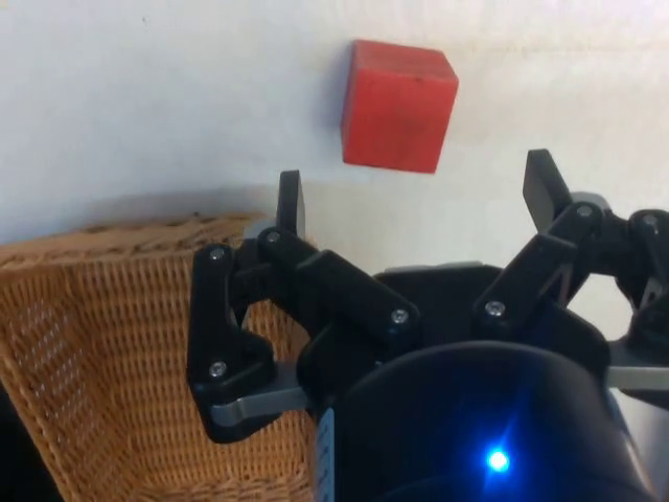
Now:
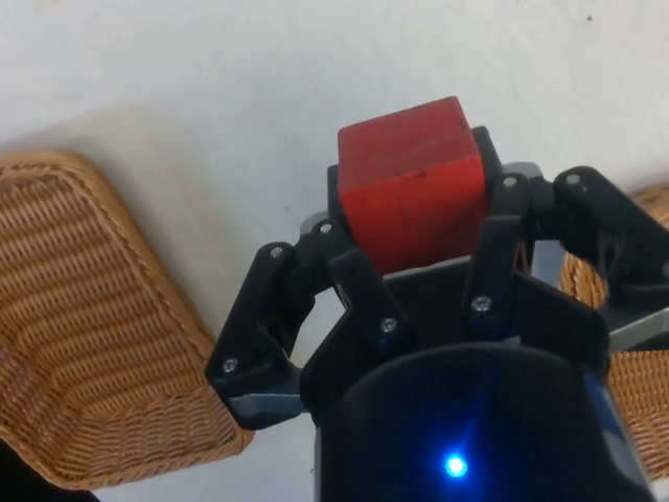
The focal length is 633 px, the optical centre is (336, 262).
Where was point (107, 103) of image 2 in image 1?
[325, 180]
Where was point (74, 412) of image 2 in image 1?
[136, 477]
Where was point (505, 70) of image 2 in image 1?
out of view
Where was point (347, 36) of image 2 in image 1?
[594, 173]
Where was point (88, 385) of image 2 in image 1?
[164, 452]
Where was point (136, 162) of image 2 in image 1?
[325, 243]
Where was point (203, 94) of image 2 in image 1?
[426, 194]
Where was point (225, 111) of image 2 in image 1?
[440, 214]
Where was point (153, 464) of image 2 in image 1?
out of view
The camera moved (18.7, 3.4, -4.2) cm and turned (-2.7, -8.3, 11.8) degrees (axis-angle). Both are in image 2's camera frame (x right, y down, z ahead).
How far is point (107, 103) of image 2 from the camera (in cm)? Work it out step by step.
Same point in image 1: (325, 180)
Lens distortion: small
Corrected for the turn = (325, 180) rotated by (2.7, 8.3, -11.8) degrees = (397, 144)
Disparity in x = 397 − 107 = 290 px
Pixels from centre = 397 − 336 = 61 px
Depth = (focal length × move right − pixels from centre × move ahead) / disparity = (633 × 18.7 − 61 × (-4.2)) / 290 = (11837.1 − (-256.2)) / 290 = 12093.3 / 290 = 41.7 cm
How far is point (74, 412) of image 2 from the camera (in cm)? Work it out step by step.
Same point in image 1: (136, 477)
Lens distortion: small
Corrected for the turn = (136, 477) rotated by (2.7, 8.3, -11.8) degrees = (277, 464)
Disparity in x = 277 − 74 = 203 px
Pixels from centre = 277 − 336 = -59 px
Depth = (focal length × move right − pixels from centre × move ahead) / disparity = (633 × 18.7 − (-59) × (-4.2)) / 203 = (11837.1 − 247.8) / 203 = 11589.3 / 203 = 57.1 cm
